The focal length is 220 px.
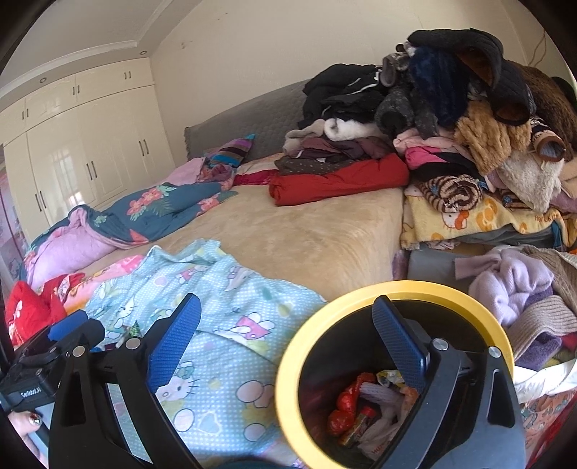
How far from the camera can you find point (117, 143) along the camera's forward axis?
2.03m

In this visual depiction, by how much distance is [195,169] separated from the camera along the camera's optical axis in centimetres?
138.7

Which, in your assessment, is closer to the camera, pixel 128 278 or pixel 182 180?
pixel 128 278

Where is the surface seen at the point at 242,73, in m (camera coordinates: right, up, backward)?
(-0.399, 1.481, -1.574)

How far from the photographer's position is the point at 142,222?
0.85 meters

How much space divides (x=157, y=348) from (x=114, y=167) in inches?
120.41

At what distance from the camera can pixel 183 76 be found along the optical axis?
6.281 feet

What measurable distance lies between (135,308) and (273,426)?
0.37 metres

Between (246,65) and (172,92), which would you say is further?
(172,92)

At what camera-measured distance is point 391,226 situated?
2.077ft

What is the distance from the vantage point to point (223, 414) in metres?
0.20

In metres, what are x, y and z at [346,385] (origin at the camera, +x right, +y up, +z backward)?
(0.111, -0.278, -0.336)

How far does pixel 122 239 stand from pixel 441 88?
1.42m

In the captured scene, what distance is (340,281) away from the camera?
1.342 feet

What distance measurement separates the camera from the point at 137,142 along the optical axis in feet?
7.41

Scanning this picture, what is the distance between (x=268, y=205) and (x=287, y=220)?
21.2 centimetres

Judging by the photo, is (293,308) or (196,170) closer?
(293,308)
